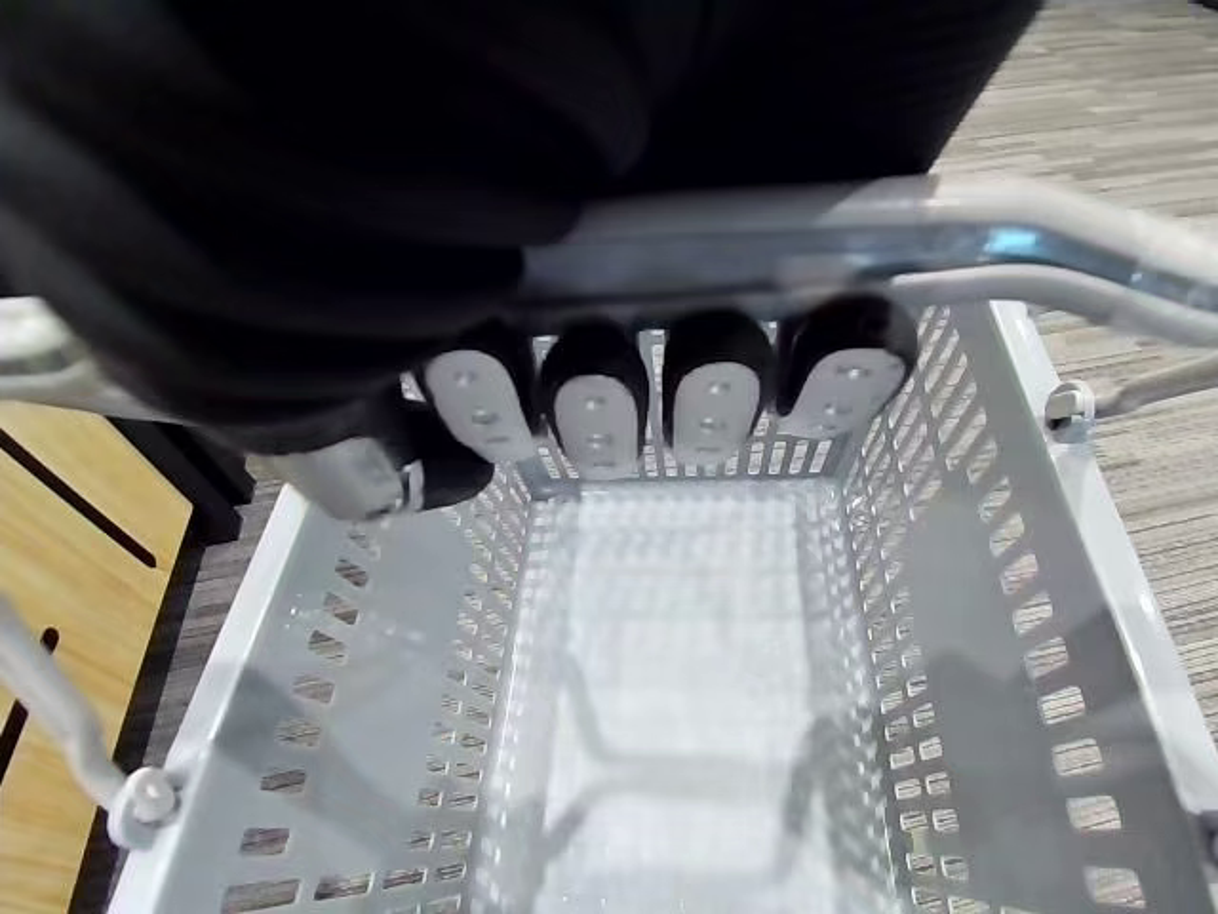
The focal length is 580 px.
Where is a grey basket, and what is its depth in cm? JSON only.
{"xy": [868, 675], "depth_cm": 31.0}
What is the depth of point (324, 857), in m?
0.190
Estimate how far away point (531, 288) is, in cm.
7.3
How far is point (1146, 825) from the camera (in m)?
0.126
